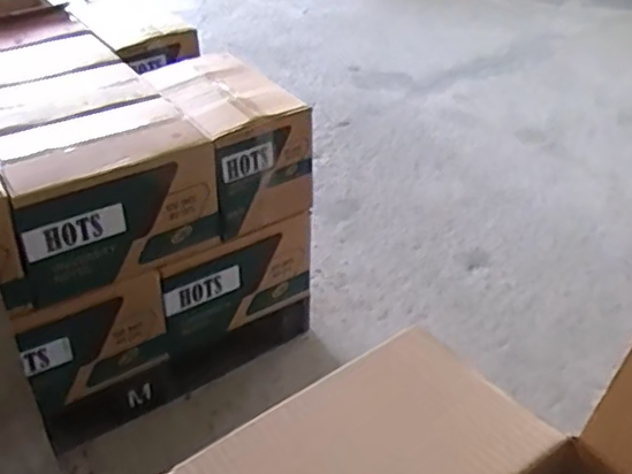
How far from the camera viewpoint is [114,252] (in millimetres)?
1422

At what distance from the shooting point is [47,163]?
53.01 inches

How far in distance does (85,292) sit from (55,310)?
0.070 m

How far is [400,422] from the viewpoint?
54.7 cm

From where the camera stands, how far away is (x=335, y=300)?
2141 mm

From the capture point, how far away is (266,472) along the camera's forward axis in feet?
1.686

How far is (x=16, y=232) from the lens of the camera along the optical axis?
4.194 feet

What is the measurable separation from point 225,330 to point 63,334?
1.468 ft

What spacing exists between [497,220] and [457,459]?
2028 millimetres

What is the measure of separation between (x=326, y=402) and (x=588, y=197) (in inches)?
88.43

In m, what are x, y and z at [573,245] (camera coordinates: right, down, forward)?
(0.889, 0.027, 2.342)

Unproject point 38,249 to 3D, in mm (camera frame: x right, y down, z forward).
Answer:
(-556, 24, 1313)

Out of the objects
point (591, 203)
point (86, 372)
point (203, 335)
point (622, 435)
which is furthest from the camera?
point (591, 203)

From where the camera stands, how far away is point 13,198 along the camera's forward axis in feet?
4.130

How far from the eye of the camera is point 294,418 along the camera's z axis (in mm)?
554

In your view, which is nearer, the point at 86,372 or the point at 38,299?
the point at 38,299

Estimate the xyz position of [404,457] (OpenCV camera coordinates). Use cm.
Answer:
(6.7, 16.8, 52.4)

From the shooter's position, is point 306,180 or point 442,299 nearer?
point 306,180

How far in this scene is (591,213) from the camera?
247.0 cm

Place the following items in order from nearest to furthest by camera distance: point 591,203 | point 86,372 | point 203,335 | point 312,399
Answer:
point 312,399 < point 86,372 < point 203,335 < point 591,203

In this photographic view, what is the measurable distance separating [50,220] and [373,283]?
1144 mm

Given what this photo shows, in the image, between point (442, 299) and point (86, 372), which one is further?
point (442, 299)

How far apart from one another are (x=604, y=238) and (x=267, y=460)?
2123 millimetres
